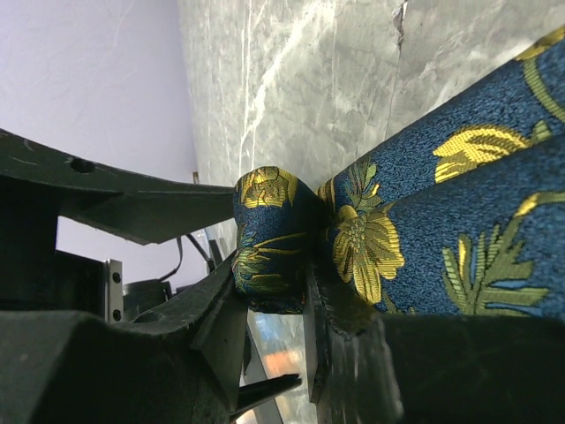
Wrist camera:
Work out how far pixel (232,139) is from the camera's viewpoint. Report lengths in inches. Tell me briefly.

Looks like 11.2in.

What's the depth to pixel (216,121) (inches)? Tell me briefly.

Estimated at 13.4in.

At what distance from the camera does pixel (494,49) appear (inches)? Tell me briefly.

Close to 2.4in.

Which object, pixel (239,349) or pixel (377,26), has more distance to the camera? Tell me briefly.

Pixel (239,349) sits farther back.

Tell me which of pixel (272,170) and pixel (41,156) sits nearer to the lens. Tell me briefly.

Pixel (272,170) is the nearer one.

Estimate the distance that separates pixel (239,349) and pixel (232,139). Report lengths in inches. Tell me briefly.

They're about 7.9in apart.

